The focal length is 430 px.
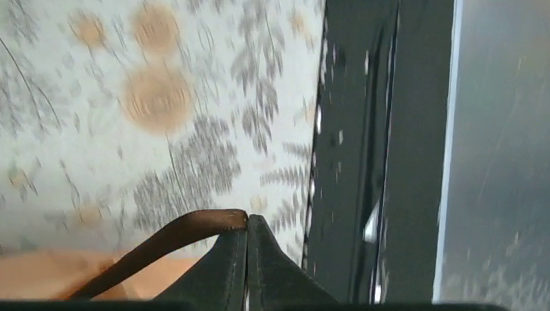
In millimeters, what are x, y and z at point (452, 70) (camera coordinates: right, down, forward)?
(145, -69, 359)

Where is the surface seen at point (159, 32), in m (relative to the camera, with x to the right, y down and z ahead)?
(-0.070, -0.074, 0.257)

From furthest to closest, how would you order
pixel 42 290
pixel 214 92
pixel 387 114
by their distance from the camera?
1. pixel 387 114
2. pixel 214 92
3. pixel 42 290

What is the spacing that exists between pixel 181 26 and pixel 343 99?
12.4cm

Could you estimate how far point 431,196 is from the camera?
1.132ft

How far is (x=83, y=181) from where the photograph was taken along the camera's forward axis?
236 mm

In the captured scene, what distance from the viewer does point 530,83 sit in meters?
0.404

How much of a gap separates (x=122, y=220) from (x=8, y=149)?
7.1cm

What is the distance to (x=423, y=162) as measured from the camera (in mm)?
343

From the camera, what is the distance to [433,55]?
348mm

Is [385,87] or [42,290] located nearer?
[42,290]

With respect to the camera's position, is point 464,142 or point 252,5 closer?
point 252,5

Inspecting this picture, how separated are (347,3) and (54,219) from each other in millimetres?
243

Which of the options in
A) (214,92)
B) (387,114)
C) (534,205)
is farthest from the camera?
(534,205)

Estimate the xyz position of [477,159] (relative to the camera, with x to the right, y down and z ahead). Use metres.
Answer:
(0.171, 0.004, 0.370)

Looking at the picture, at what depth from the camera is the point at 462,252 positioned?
35.9 cm

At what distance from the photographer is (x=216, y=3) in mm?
274

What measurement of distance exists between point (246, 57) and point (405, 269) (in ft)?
0.651

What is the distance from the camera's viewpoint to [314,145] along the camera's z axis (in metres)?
0.303

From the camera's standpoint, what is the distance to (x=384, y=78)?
12.98 inches

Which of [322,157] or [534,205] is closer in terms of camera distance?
[322,157]

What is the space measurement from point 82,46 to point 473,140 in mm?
309

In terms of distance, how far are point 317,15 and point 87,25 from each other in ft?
0.504
